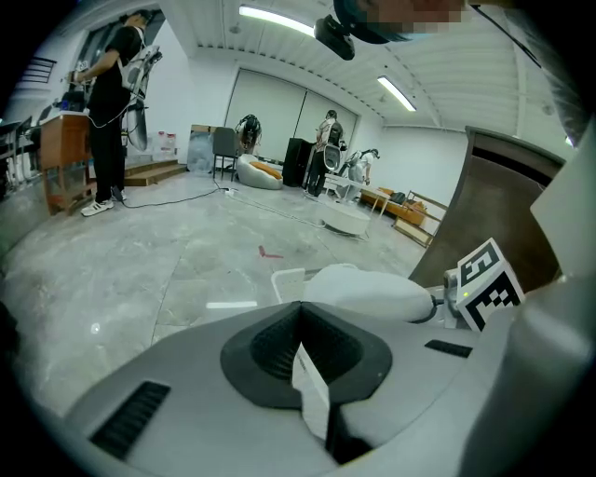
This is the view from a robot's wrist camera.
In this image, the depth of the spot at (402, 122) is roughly 3.1 m.
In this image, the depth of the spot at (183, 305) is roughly 0.3 m.
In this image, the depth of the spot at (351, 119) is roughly 3.3 m.
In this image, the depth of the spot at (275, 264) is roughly 0.6 m.
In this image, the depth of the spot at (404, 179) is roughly 3.4 m.
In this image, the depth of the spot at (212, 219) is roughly 0.8 m.
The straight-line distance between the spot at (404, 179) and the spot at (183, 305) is 4.9 m.
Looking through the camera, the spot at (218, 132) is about 2.1 m away.
